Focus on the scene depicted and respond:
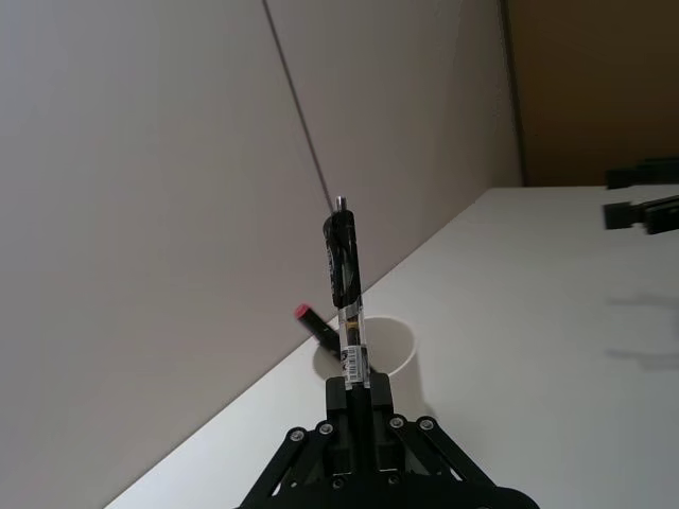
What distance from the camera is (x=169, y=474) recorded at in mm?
422

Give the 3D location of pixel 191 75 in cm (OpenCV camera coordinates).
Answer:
(-16.0, -18.3, 44.0)

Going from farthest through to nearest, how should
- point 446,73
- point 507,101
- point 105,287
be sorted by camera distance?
1. point 507,101
2. point 446,73
3. point 105,287

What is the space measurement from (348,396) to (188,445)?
1.234 feet

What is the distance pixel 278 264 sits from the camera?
0.541m

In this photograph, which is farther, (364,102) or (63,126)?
(364,102)

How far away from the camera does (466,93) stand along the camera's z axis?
80.0 centimetres

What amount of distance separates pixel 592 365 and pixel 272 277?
1.204 ft

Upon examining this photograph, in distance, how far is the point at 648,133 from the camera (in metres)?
0.760

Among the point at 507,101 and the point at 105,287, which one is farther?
the point at 507,101

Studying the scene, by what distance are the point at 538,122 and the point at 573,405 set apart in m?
0.702

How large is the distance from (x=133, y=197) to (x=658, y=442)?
0.502m

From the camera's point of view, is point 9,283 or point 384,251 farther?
point 384,251

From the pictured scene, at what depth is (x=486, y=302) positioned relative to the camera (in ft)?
1.786

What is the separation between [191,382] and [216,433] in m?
0.063

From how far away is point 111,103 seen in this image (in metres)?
0.389

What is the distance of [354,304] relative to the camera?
0.176 m

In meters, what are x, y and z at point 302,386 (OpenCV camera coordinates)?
(-0.046, 0.164, 0.494)

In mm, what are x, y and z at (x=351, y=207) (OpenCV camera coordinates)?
(14, -61, 623)

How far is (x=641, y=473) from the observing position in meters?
0.304

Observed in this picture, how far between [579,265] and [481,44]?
497 millimetres

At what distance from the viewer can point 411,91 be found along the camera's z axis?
69.0cm

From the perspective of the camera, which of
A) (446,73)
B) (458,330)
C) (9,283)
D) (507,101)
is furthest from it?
(507,101)
